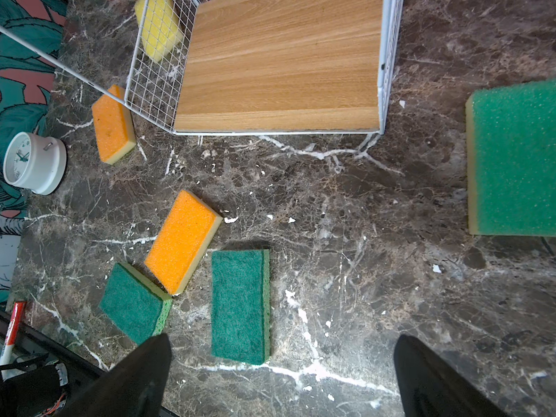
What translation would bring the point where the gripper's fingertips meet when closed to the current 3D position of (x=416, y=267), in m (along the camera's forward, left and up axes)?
(0.128, -0.131, 0.000)

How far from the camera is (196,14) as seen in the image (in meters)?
0.375

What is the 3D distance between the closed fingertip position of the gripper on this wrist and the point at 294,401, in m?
0.211

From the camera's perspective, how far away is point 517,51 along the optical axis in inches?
8.50

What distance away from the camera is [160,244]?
0.328m

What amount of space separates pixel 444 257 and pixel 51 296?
0.649 metres

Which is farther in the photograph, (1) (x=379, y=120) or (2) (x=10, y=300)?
(2) (x=10, y=300)

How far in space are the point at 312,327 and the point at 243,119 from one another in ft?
0.830

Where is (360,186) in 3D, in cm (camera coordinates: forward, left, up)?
(25.3, -8.9, 2.2)

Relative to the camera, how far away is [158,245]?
0.329 metres

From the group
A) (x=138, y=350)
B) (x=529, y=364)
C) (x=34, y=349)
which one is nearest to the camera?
(x=138, y=350)

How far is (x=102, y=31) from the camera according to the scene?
503mm

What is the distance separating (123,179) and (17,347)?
408 millimetres

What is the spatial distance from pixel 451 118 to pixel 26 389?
2.120 ft

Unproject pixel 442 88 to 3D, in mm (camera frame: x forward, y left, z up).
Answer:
(235, -165, 112)

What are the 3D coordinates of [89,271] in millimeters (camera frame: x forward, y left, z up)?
(415, 336, -104)

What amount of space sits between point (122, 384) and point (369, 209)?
233mm

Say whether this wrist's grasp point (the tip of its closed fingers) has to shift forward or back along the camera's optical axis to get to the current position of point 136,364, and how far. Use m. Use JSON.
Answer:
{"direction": "back", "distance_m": 0.019}

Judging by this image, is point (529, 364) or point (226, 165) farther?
point (226, 165)

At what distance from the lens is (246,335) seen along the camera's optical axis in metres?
0.258

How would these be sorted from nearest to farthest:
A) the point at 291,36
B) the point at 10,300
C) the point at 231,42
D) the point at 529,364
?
the point at 529,364 → the point at 291,36 → the point at 231,42 → the point at 10,300

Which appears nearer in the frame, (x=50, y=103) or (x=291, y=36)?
(x=291, y=36)

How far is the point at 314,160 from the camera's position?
278mm

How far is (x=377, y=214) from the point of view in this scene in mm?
242

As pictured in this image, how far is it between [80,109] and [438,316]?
0.691 metres

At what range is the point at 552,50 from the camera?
8.13 inches

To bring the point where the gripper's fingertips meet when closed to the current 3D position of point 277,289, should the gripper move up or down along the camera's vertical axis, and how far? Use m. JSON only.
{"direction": "down", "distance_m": 0.036}
